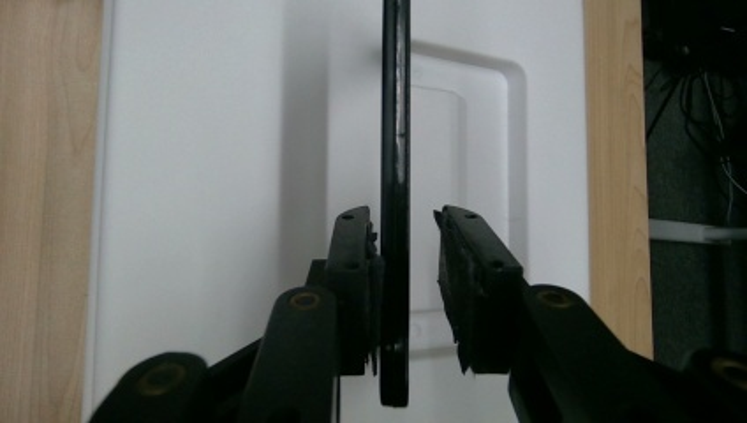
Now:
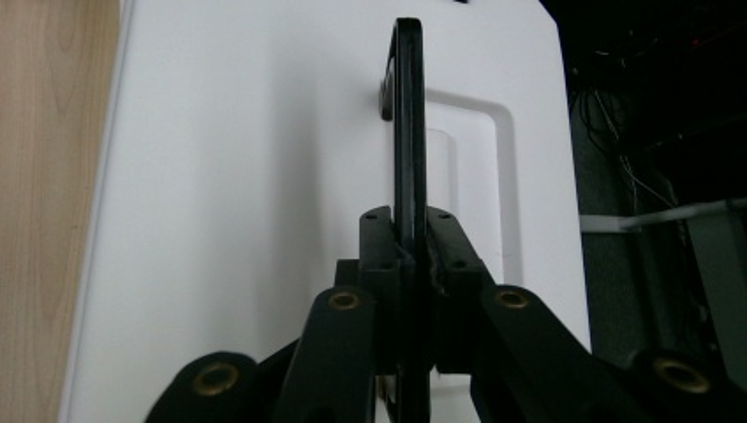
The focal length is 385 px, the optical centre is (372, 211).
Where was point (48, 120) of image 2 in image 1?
[61, 162]
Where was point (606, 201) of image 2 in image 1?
[693, 206]
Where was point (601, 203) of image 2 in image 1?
[686, 208]
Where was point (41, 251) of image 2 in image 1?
[50, 324]
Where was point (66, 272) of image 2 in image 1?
[78, 349]
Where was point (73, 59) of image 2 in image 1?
[92, 81]
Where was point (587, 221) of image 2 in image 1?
[664, 227]
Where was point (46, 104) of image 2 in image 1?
[60, 142]
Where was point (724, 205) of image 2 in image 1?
out of view
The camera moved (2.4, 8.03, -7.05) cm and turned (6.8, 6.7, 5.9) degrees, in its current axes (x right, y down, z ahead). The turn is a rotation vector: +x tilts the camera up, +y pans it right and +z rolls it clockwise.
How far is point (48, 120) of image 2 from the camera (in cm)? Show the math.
In image 1: (61, 162)
Lens distortion: small
Corrected for the turn = (61, 162) rotated by (-6.8, -6.7, -5.9) degrees = (-22, 243)
Shift in y = 243 - 120 = 123 px
Pixels from centre = 243 - 211 = 32 px
Depth = (focal length * move down - pixels from centre * move ahead) / shift = (385 * 8.03 - 32 * (-7.05)) / 123 = (3091.55 - (-225.6)) / 123 = 3317.15 / 123 = 27.0 cm
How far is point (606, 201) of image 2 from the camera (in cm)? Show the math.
In image 1: (693, 206)
Lens distortion: small
Corrected for the turn = (693, 206) rotated by (-6.8, -6.7, -5.9) degrees = (624, 222)
Shift in y = 222 - 201 = 21 px
Pixels from centre = 222 - 211 = 11 px
Depth = (focal length * move down - pixels from centre * move ahead) / shift = (385 * 8.03 - 11 * (-7.05)) / 21 = (3091.55 - (-77.55)) / 21 = 3169.1 / 21 = 150.9 cm
